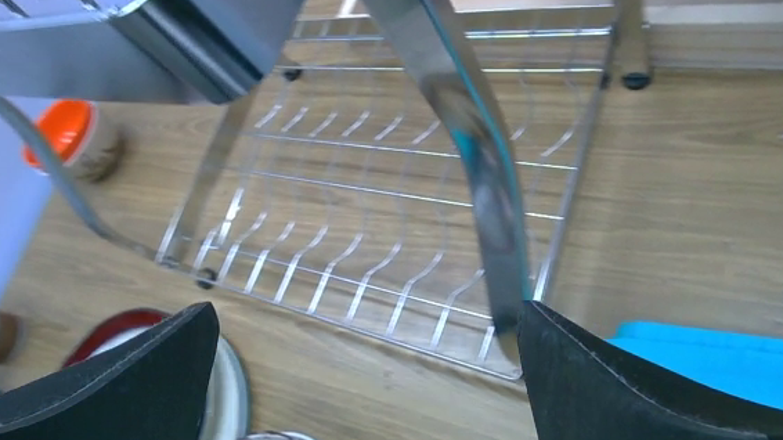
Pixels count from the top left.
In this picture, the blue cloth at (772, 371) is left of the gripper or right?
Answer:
From what I can see, right.
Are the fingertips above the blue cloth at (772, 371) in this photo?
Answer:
Yes.
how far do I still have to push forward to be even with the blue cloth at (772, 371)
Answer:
5.9cm in the pointing direction.
